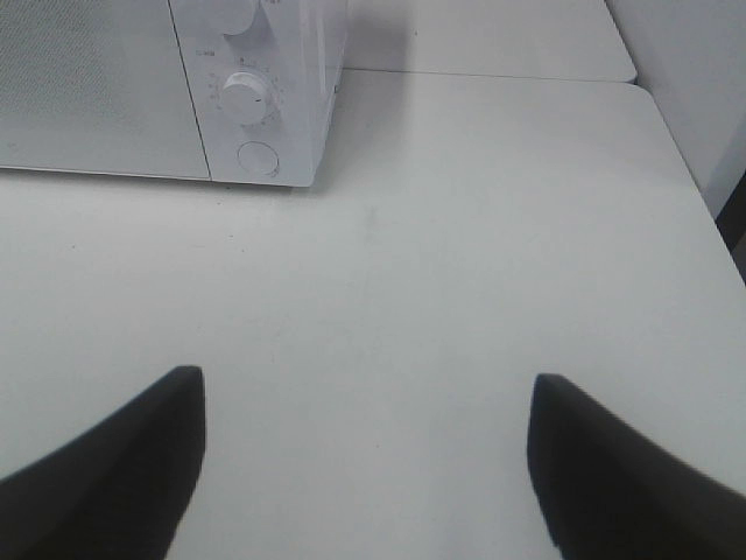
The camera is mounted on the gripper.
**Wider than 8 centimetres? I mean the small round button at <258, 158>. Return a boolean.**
False

